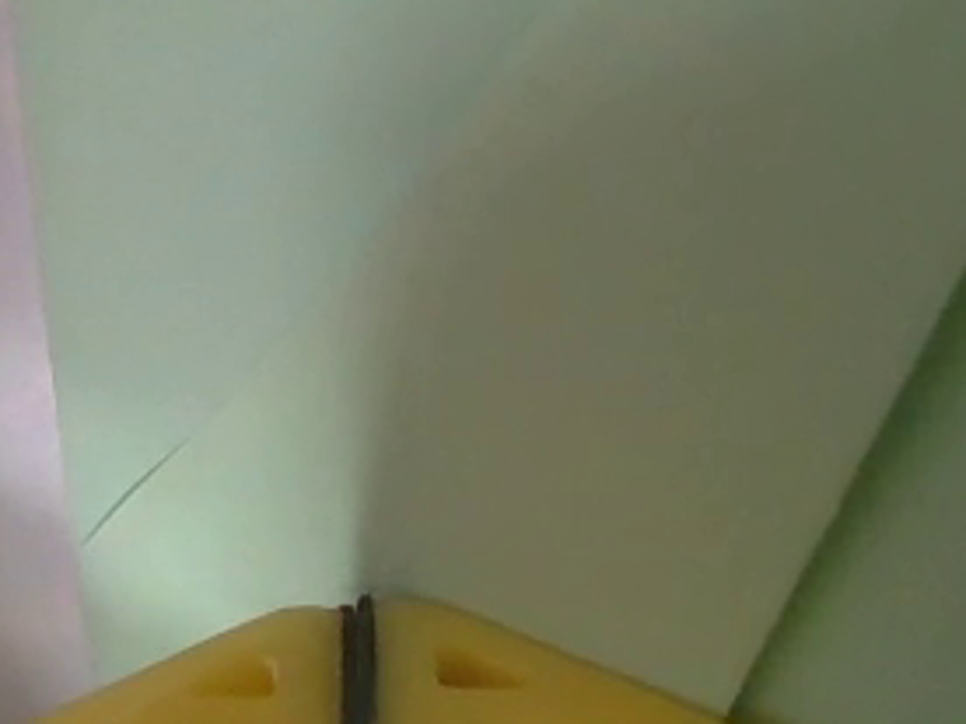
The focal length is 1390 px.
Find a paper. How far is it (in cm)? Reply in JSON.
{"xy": [582, 403], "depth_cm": 7.8}
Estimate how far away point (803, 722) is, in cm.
7.2
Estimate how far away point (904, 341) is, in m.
0.064
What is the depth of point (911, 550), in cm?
6.6
